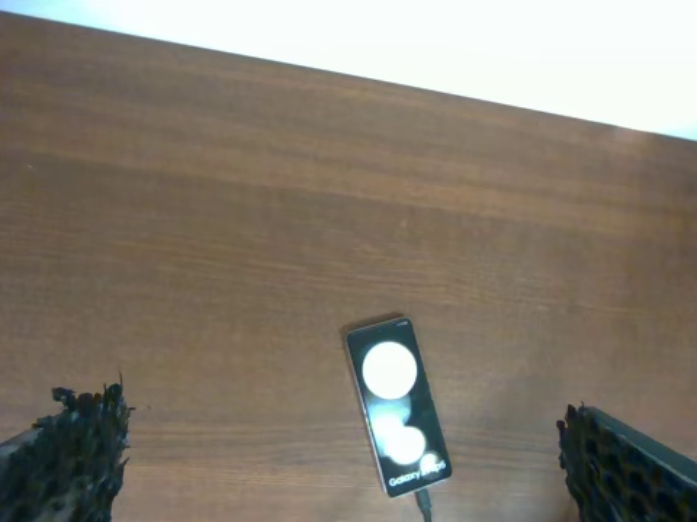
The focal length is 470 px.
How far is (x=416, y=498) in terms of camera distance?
1.507ft

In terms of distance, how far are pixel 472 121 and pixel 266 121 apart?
24.3 centimetres

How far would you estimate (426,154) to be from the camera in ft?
1.77

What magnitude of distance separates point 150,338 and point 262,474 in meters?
0.17

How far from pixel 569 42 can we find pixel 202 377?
48.7 centimetres

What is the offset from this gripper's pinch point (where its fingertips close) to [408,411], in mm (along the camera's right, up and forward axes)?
(60, -116, 375)

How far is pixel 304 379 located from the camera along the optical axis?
0.46 metres

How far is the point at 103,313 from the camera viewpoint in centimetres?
44.1

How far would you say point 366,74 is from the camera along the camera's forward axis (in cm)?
54.2

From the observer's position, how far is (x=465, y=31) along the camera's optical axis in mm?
461

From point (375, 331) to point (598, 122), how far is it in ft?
1.32

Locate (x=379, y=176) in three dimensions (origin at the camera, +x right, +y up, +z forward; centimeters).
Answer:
(3.5, 9.4, 52.4)

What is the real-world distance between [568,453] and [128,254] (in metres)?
0.45

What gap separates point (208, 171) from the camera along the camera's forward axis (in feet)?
1.60

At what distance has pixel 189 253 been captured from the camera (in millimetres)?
468

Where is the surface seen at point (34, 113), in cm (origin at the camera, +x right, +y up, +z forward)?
(-31.2, 14.6, 46.8)

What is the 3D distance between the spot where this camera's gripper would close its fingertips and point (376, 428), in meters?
0.39

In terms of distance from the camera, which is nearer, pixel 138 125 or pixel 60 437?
pixel 60 437

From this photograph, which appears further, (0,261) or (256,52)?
(256,52)

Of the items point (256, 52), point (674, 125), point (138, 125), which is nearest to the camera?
point (138, 125)

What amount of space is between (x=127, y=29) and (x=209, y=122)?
0.13m

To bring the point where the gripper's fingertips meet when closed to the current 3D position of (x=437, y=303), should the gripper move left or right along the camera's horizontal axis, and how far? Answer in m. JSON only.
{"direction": "right", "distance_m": 0.096}

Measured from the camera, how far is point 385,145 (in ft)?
1.75

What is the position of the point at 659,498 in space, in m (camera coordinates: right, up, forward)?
(0.046, -0.035, 0.068)

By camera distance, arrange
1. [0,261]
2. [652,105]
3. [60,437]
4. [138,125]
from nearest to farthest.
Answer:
[60,437]
[0,261]
[138,125]
[652,105]

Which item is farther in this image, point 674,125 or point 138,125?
point 674,125

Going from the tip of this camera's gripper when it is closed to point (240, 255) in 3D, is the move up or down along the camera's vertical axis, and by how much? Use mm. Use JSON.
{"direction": "up", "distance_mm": 39}
